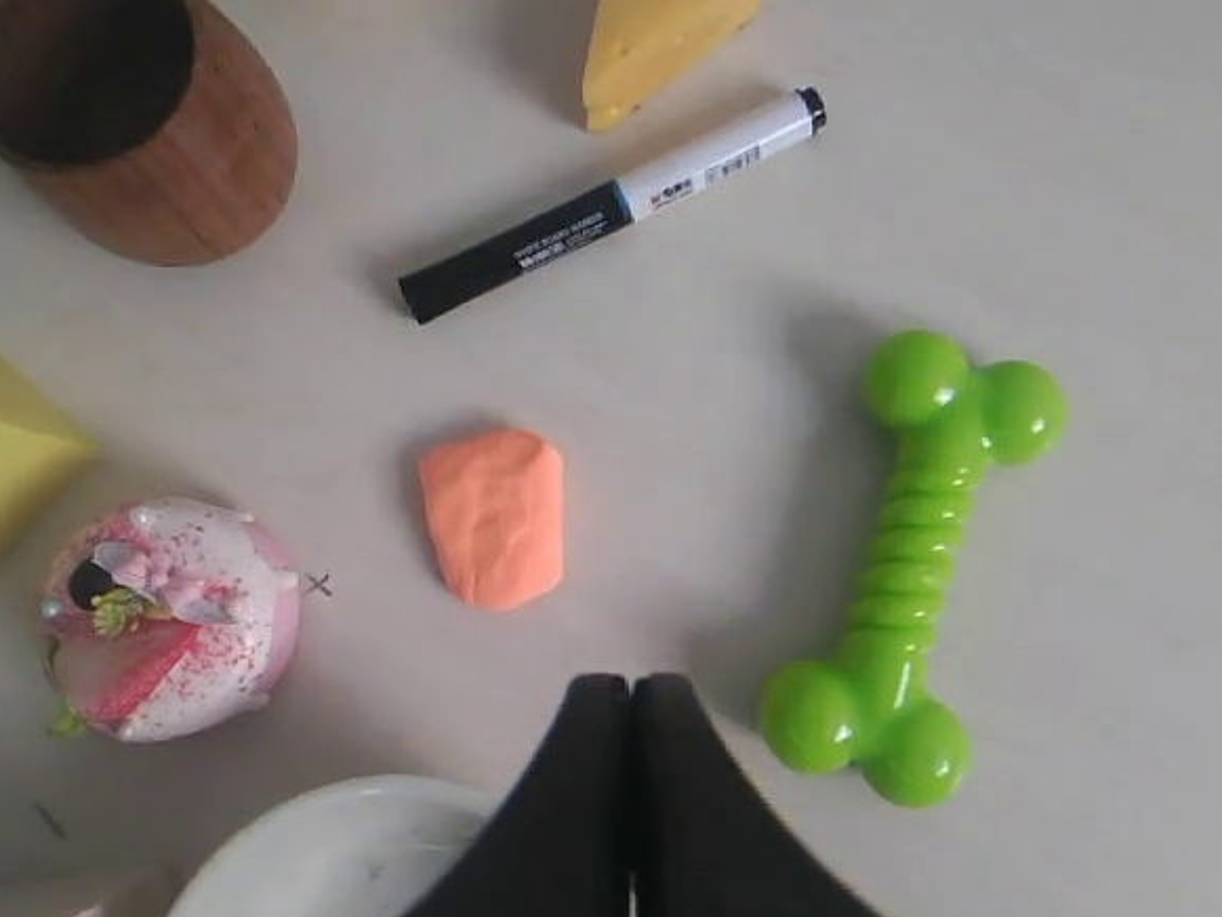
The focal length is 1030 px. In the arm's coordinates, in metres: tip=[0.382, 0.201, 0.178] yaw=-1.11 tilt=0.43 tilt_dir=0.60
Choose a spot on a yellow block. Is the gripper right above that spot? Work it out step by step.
Yellow block: pixel (19, 451)
Where the gripper would land: (654, 615)
Offset right in the image ≈ -0.182 m
Offset up in the image ≈ 0.046 m
Image right, in the arm's axes = (cos(yaw), sin(yaw)) = (cos(-1.11), sin(-1.11)) = (0.445, -0.896)
Image up, in the arm's axes = (-sin(yaw), cos(yaw)) = (0.896, 0.445)
Move = offset right × image right + offset up × image up = -0.182 × (0.445, -0.896) + 0.046 × (0.896, 0.445) = (-0.040, 0.184) m
New position = tip + move = (0.382, 0.201) + (-0.040, 0.184) = (0.342, 0.385) m
Distance to move = √((-0.040)² + 0.184²) = 0.188 m
Lined up (within 0.02 m)? 0.188 ≥ 0.02, so no
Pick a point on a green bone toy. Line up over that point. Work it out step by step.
Green bone toy: pixel (861, 709)
Where the gripper would land: (654, 615)
Offset right in the image ≈ 0.058 m
Offset up in the image ≈ -0.022 m
Image right, in the arm's axes = (cos(yaw), sin(yaw)) = (cos(-1.11), sin(-1.11)) = (0.445, -0.896)
Image up, in the arm's axes = (-sin(yaw), cos(yaw)) = (0.896, 0.445)
Move = offset right × image right + offset up × image up = 0.058 × (0.445, -0.896) + (-0.022) × (0.896, 0.445) = (0.006, -0.062) m
New position = tip + move = (0.382, 0.201) + (0.006, -0.062) = (0.388, 0.139) m
Distance to move = √(0.006² + (-0.062)²) = 0.062 m
Lined up already (within 0.02 m)? 0.062 ≥ 0.02, so no
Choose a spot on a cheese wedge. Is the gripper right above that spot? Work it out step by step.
Cheese wedge: pixel (646, 41)
Where the gripper would land: (654, 615)
Offset right in the image ≈ -0.005 m
Offset up in the image ≈ 0.176 m
Image right, in the arm's axes = (cos(yaw), sin(yaw)) = (cos(-1.11), sin(-1.11)) = (0.445, -0.896)
Image up, in the arm's axes = (-sin(yaw), cos(yaw)) = (0.896, 0.445)
Move = offset right × image right + offset up × image up = -0.005 × (0.445, -0.896) + 0.176 × (0.896, 0.445) = (0.155, 0.083) m
New position = tip + move = (0.382, 0.201) + (0.155, 0.083) = (0.537, 0.284) m
Distance to move = √(0.155² + 0.083²) = 0.176 m
Lined up (within 0.02 m)? 0.176 ≥ 0.02, so no
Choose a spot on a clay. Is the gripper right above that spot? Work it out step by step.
Clay: pixel (491, 484)
Where the gripper would land: (654, 615)
Offset right in the image ≈ -0.051 m
Offset up in the image ≈ 0.040 m
Image right, in the arm's axes = (cos(yaw), sin(yaw)) = (cos(-1.11), sin(-1.11)) = (0.445, -0.896)
Image up, in the arm's axes = (-sin(yaw), cos(yaw)) = (0.896, 0.445)
Move = offset right × image right + offset up × image up = -0.051 × (0.445, -0.896) + 0.040 × (0.896, 0.445) = (0.013, 0.063) m
New position = tip + move = (0.382, 0.201) + (0.013, 0.063) = (0.395, 0.264) m
Distance to move = √(0.013² + 0.063²) = 0.064 m
Lined up (within 0.02 m)? 0.064 ≥ 0.02, so no
